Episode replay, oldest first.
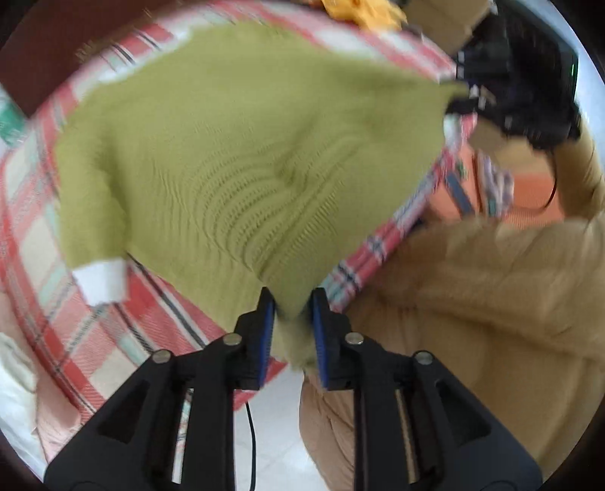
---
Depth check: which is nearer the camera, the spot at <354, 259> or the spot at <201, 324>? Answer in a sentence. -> That's the spot at <201, 324>.
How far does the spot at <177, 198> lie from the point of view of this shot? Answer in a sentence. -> The depth is 0.180 meters.
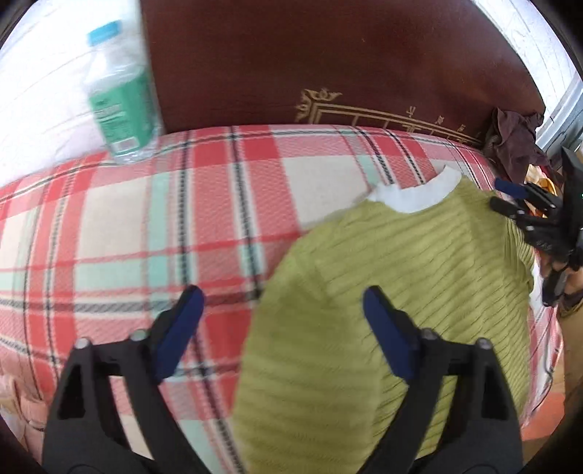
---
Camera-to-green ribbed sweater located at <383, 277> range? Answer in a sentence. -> The camera is 0.149 meters from the green ribbed sweater located at <383, 277>.
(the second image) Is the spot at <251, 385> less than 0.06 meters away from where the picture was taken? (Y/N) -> N
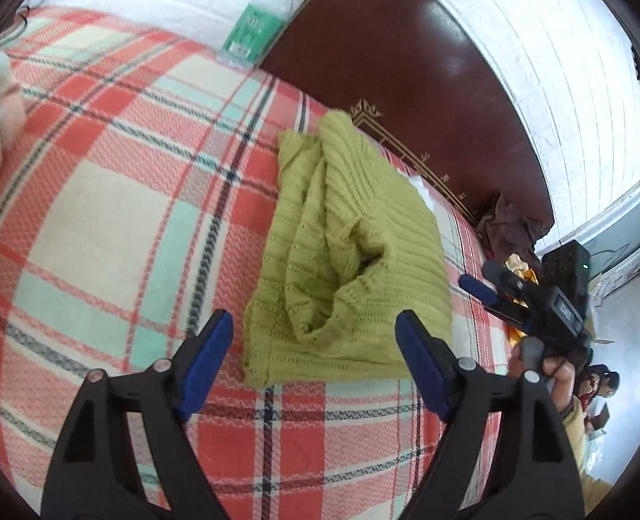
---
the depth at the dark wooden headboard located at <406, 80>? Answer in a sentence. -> The dark wooden headboard located at <406, 80> sits about 0.308 meters away.
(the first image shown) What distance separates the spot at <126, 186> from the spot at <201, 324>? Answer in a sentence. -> It's about 0.158 meters.
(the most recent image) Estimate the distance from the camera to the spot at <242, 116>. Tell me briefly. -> 0.183 meters or so.
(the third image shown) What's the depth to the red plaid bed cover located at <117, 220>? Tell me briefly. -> Maybe 0.098 meters.
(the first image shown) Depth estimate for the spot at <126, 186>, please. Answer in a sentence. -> I'd estimate 0.186 meters.
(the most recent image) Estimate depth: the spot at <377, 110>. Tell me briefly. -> About 0.359 meters from the camera.
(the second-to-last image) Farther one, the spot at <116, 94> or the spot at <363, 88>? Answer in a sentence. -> The spot at <363, 88>, it's more distant.
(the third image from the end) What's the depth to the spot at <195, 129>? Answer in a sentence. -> It's 0.193 meters away.
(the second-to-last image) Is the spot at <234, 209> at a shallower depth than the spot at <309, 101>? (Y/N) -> Y
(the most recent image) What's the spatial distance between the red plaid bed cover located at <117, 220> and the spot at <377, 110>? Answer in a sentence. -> It's about 0.399 meters.
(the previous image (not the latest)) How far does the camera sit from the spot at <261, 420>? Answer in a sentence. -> The camera is 0.100 meters from the spot at <261, 420>.
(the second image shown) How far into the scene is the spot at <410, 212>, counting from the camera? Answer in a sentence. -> It's roughly 0.175 meters from the lens.
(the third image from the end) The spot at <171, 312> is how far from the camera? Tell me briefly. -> Roughly 0.196 meters.
